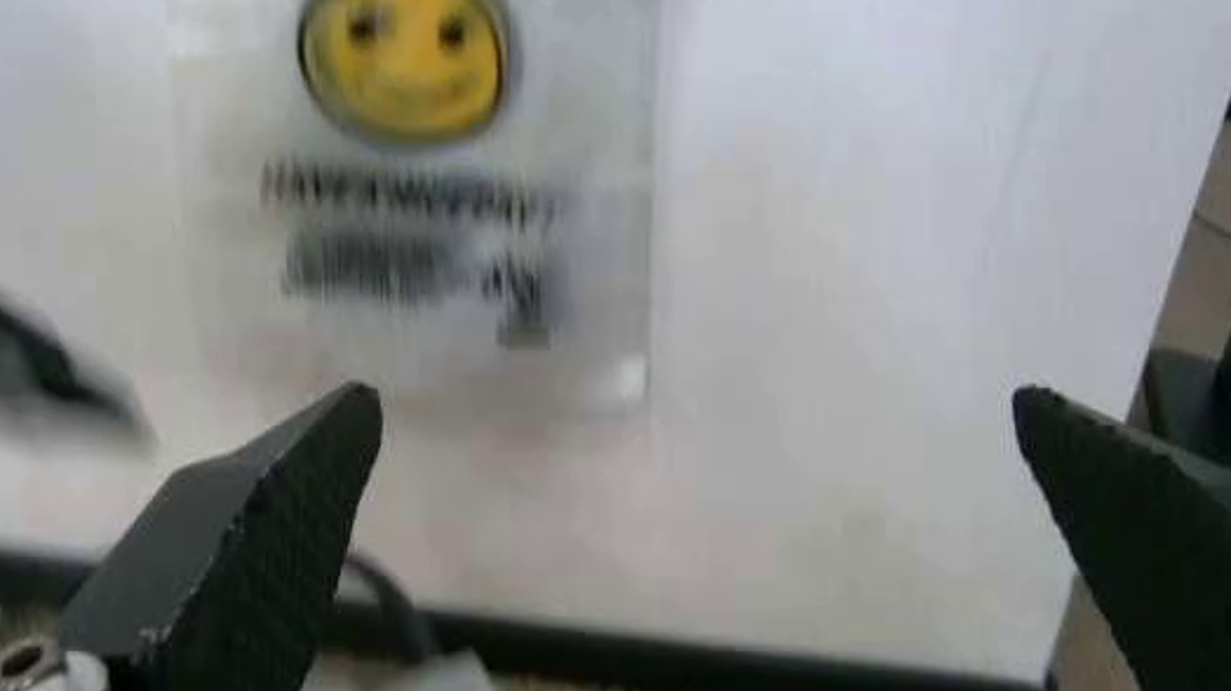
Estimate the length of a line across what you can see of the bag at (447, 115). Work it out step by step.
Real size ≈ 30.9 cm
Endpoints: (179, 115), (651, 115)
Size in pixels = 651 - 179 = 472 px
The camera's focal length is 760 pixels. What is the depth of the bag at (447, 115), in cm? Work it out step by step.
Depth = focal length * real size / size in pixels = 760 * 30.9 / 472 = 49.8 cm
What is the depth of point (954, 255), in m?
0.500
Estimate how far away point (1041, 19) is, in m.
0.447
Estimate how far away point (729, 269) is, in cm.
52.1
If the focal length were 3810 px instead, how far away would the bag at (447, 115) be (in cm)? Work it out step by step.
Depth = focal length * real size / size in pixels = 3810 * 30.9 / 472 = 249.4 cm
